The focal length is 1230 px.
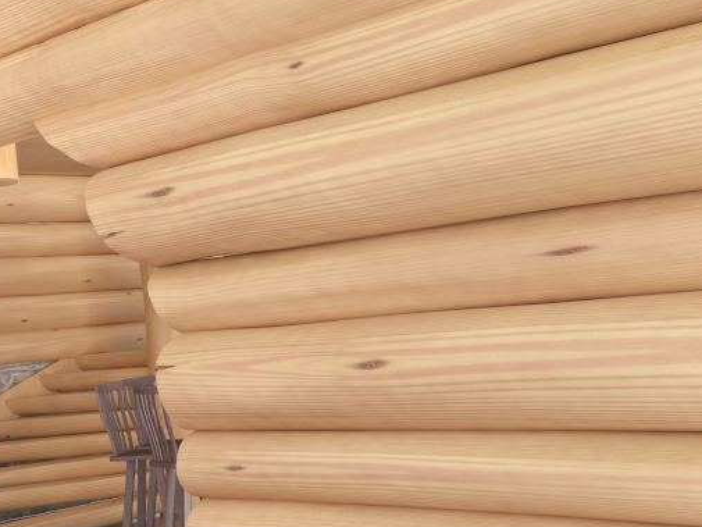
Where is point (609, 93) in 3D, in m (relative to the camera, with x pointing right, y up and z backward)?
(0.81, 0.53, -3.90)

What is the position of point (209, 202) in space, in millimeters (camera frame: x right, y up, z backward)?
(-603, 259, -5248)

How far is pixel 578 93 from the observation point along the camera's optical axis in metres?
3.99

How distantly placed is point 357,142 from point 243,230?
787 mm

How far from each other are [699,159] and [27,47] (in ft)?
13.3

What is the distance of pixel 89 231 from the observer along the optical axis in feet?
39.5

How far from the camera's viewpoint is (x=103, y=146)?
5969 mm

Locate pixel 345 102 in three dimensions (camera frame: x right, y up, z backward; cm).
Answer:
(-2, 64, -493)

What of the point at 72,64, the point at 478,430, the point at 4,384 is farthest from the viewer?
the point at 4,384

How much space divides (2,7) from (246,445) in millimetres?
2777

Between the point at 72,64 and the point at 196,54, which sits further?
the point at 72,64

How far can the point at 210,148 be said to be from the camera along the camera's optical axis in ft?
17.7

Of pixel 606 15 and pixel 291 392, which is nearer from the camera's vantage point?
pixel 606 15

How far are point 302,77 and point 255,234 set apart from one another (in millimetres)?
700

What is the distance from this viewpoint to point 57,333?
11.7 m

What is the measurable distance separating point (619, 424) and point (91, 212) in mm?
2883

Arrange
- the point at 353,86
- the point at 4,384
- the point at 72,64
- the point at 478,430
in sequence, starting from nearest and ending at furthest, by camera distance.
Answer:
the point at 478,430 < the point at 353,86 < the point at 72,64 < the point at 4,384

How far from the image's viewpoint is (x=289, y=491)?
509 centimetres

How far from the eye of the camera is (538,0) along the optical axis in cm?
416

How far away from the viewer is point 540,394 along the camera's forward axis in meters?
4.16

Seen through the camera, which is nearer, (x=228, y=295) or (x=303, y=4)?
(x=303, y=4)

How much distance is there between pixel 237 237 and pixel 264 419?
79cm

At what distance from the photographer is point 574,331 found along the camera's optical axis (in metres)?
4.08
